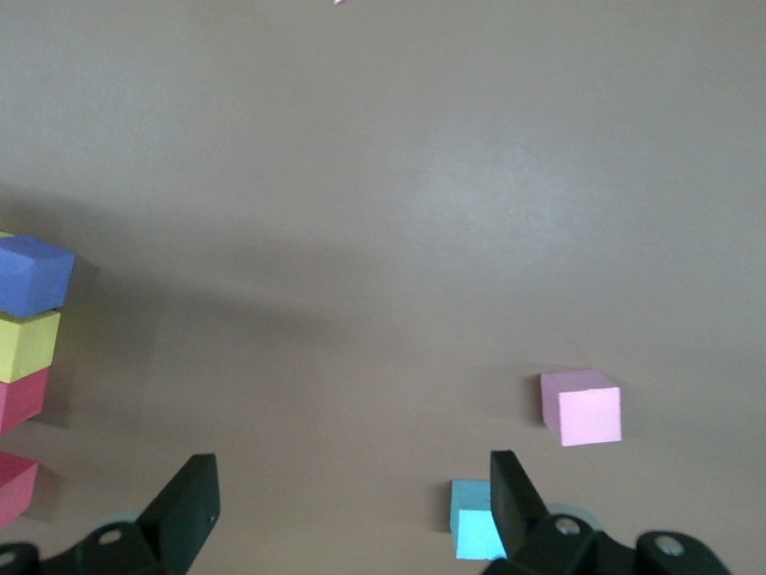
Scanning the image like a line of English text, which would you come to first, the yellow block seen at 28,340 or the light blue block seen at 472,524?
the yellow block

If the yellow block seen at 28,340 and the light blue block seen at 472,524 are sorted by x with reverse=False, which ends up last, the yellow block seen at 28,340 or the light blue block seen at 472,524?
the light blue block

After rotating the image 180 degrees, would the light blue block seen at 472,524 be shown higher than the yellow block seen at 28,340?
yes

